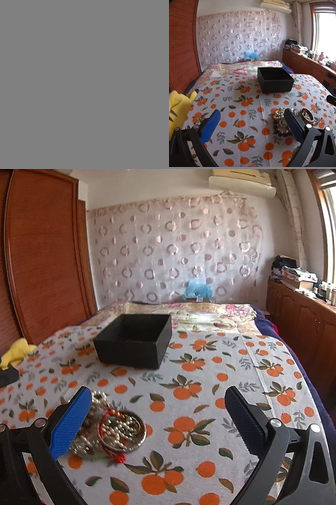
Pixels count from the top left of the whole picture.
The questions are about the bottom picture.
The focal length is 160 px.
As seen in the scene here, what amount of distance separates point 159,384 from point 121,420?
9.4 centimetres

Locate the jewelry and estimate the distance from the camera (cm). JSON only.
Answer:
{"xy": [117, 429], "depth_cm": 16.9}

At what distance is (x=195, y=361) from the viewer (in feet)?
1.00

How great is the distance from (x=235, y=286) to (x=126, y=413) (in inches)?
83.86

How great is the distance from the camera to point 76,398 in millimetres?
84

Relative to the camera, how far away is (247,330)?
102.5cm

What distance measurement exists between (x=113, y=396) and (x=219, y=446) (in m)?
0.17

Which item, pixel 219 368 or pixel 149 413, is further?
pixel 219 368

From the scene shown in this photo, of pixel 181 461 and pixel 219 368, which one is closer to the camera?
pixel 181 461

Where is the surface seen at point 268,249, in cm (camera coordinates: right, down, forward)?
(133.9, -115.6, 162.5)

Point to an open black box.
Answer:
[135,340]

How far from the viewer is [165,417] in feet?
0.66

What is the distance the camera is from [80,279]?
1.22m

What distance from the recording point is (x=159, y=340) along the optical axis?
0.936ft

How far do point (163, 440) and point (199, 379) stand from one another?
0.12 m

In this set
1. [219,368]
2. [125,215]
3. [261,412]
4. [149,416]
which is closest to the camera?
[261,412]

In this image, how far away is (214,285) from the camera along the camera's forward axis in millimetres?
2025

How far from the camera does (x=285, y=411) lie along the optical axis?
179 mm

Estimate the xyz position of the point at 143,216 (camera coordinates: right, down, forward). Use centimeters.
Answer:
(-29.2, -157.8, 169.1)
